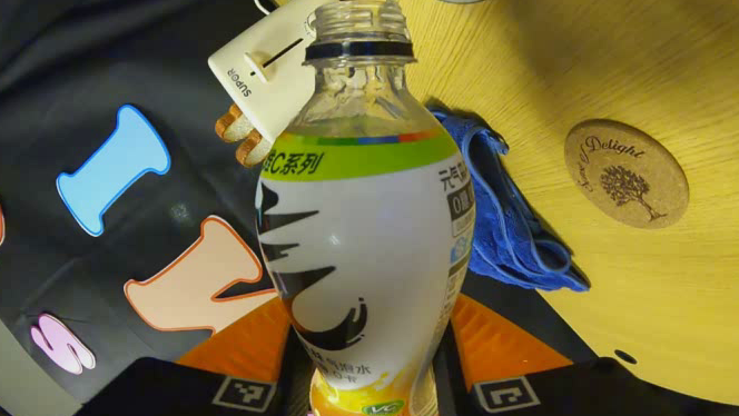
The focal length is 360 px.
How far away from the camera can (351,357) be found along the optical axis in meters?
0.093

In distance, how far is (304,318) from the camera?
91mm

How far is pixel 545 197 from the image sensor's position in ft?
1.203

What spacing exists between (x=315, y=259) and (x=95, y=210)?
809 mm

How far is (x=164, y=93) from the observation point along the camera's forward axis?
0.620 m

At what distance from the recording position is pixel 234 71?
36.3 cm

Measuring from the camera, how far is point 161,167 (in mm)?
649

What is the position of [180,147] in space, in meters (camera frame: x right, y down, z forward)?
(-0.390, -0.126, 0.651)

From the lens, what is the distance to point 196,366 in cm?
8.1

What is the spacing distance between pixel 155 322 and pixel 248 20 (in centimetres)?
78.6

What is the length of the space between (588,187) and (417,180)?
0.275 m

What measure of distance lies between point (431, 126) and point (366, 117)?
1.8cm

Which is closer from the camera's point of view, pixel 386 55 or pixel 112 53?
pixel 386 55

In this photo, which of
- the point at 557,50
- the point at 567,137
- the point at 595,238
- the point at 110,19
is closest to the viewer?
the point at 557,50

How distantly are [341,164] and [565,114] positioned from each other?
0.223 m

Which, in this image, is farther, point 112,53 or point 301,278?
point 112,53

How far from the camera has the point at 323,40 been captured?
8.4 centimetres

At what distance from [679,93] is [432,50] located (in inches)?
9.44

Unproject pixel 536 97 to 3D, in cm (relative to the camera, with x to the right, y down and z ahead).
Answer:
(13.1, -9.3, 24.1)

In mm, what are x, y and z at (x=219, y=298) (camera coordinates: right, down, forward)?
(-311, 229, 688)

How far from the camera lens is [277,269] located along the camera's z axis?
0.089 metres

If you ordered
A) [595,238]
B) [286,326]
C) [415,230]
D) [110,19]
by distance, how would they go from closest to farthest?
[415,230]
[286,326]
[595,238]
[110,19]

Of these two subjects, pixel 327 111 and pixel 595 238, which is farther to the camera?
pixel 595 238
